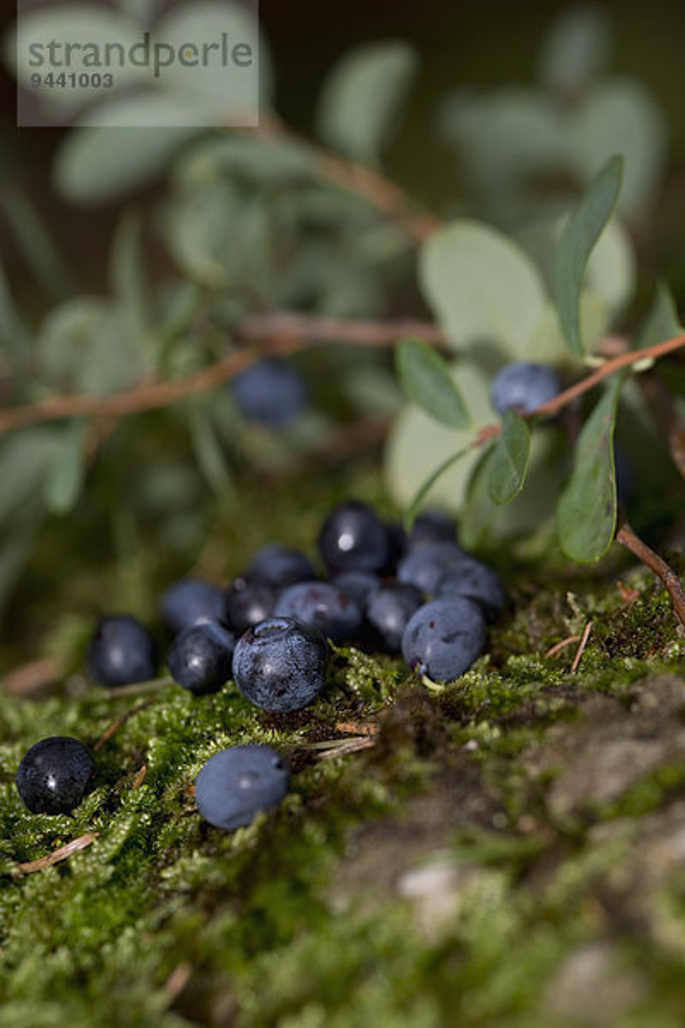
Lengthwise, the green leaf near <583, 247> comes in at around 2 centimetres.
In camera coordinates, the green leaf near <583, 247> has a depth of 14 centimetres.
